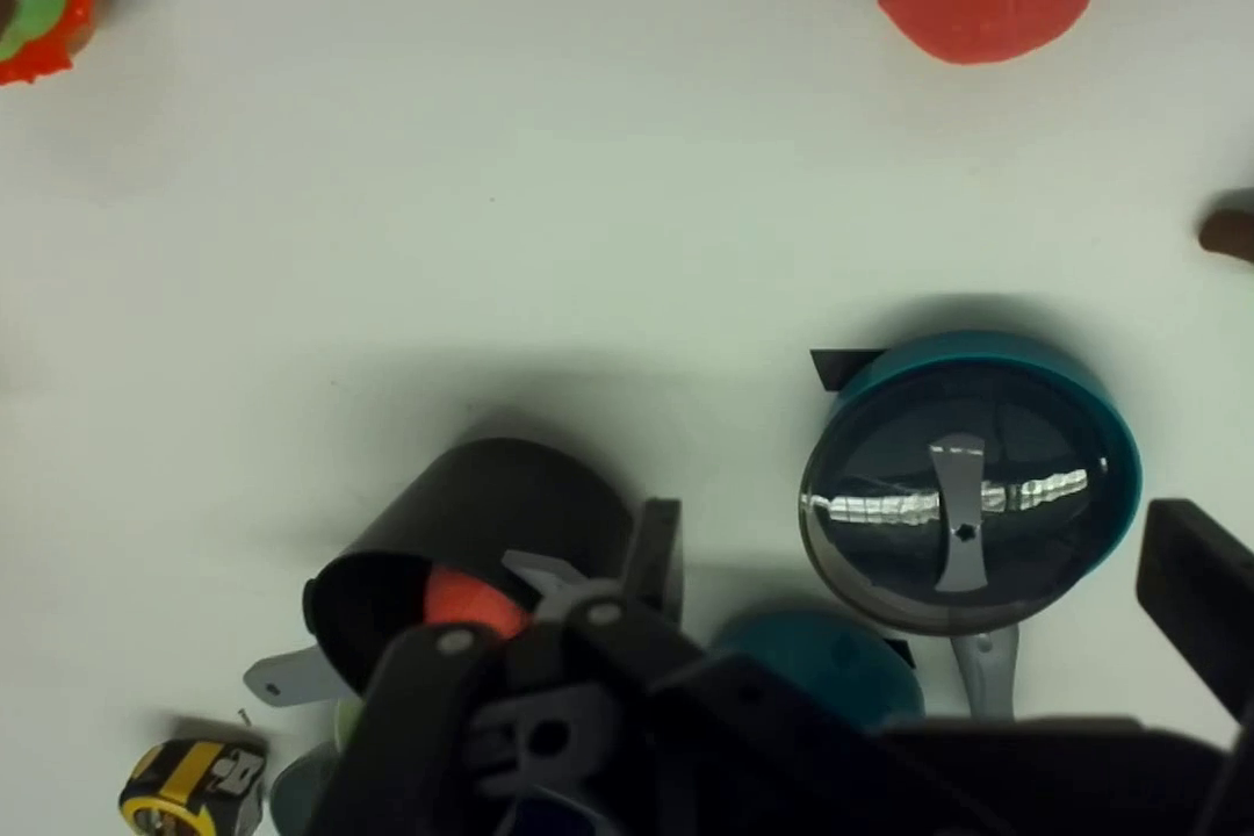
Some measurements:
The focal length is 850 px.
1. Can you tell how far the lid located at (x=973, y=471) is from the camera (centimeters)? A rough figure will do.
The lid located at (x=973, y=471) sits about 29 centimeters away.
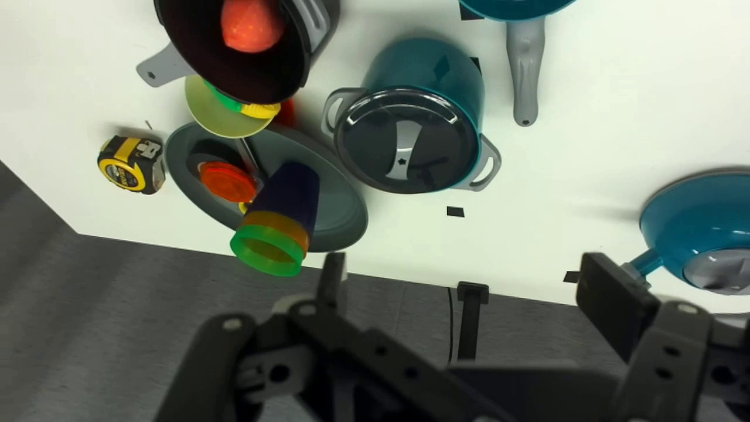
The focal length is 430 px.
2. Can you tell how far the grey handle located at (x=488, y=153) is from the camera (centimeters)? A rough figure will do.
The grey handle located at (x=488, y=153) sits about 34 centimeters away.
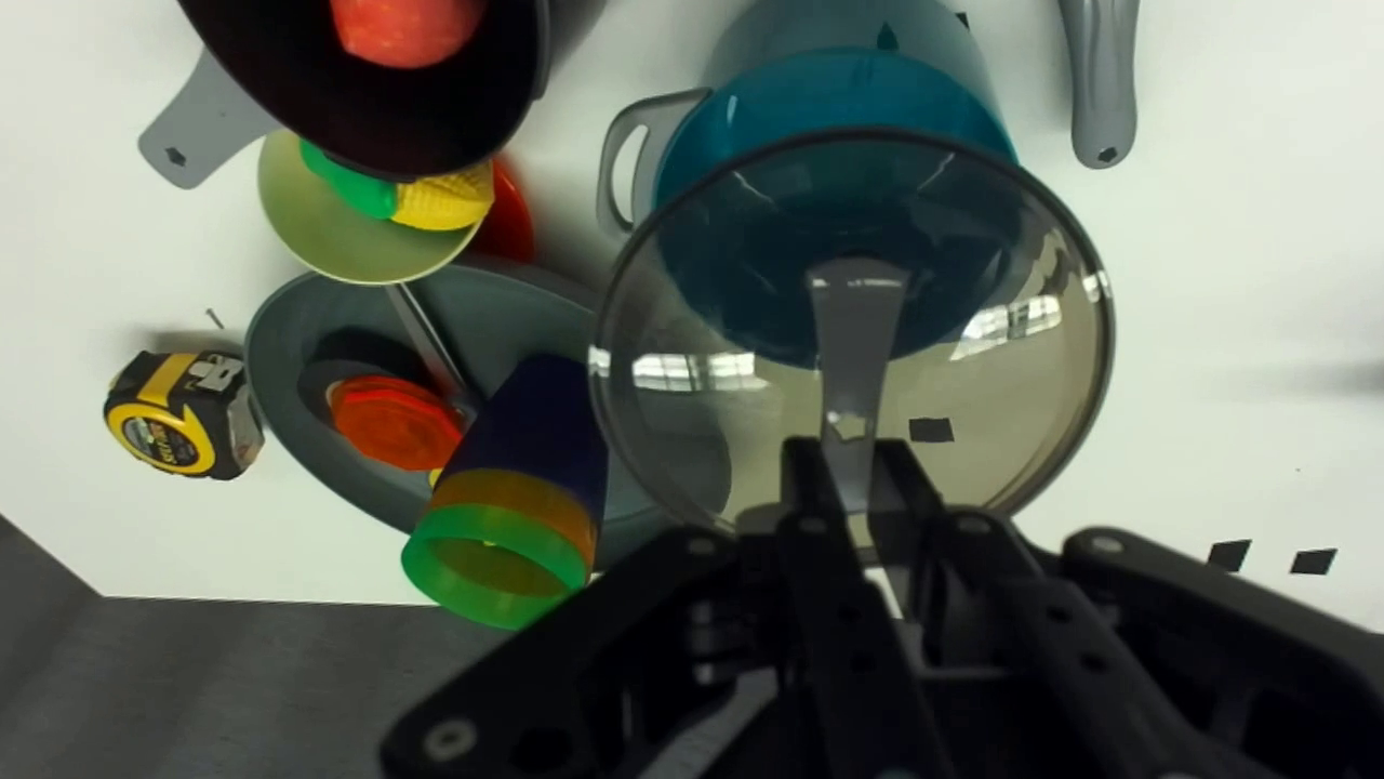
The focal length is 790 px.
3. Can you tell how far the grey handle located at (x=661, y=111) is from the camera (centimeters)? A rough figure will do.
The grey handle located at (x=661, y=111) sits about 22 centimeters away.
